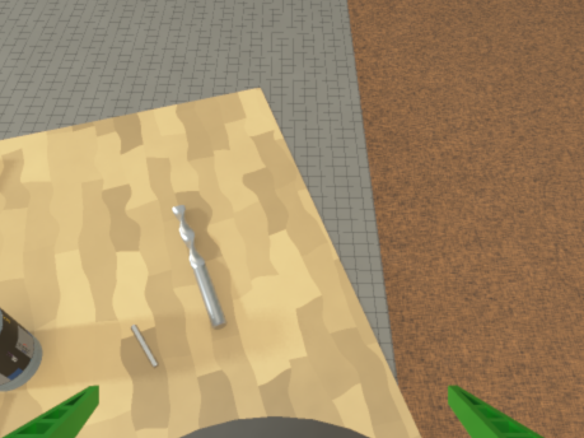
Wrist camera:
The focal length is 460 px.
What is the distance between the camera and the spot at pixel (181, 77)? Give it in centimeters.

53.9 cm

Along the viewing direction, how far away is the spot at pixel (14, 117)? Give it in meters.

0.491 m

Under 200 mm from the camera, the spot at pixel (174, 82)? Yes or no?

No

